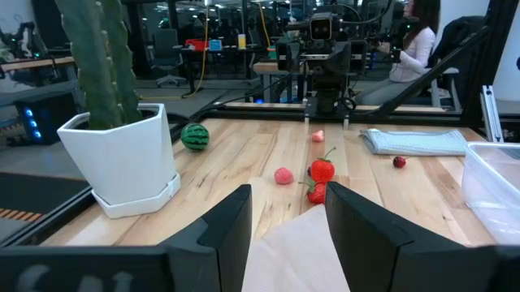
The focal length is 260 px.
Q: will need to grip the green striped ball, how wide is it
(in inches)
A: About 2.3 inches.
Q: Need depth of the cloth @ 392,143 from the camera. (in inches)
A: About 21.9 inches.
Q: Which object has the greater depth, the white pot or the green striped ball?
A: The green striped ball.
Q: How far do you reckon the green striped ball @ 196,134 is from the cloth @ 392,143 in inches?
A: About 16.6 inches.
